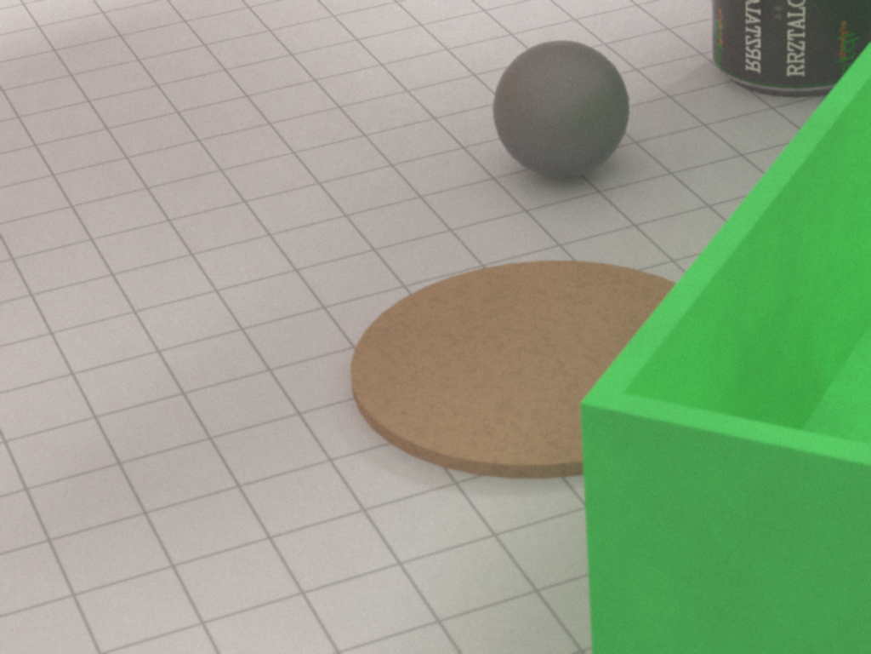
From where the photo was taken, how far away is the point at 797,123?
0.69 meters

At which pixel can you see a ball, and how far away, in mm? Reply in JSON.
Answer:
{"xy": [560, 108], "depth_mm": 646}

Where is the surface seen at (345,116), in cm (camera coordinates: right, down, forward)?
(-2.8, -6.6, 71.9)

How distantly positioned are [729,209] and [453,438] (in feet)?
0.46

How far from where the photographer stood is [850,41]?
69.6cm

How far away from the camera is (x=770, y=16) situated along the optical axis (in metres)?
0.69

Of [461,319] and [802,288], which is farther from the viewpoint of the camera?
[461,319]

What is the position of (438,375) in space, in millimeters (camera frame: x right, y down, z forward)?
(1, 12, 575)

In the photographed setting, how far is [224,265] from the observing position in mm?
641

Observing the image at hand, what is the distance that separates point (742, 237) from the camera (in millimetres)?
480

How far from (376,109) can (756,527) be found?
1.066 ft

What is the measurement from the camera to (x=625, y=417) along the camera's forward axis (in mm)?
426

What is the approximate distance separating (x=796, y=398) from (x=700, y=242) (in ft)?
0.34

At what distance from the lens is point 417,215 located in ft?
2.16

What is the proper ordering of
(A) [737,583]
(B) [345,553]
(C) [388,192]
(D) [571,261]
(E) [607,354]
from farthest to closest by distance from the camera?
(C) [388,192]
(D) [571,261]
(E) [607,354]
(B) [345,553]
(A) [737,583]

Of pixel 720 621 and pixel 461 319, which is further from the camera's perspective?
pixel 461 319

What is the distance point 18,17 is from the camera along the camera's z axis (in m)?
0.81

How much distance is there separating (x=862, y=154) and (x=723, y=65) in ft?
0.56
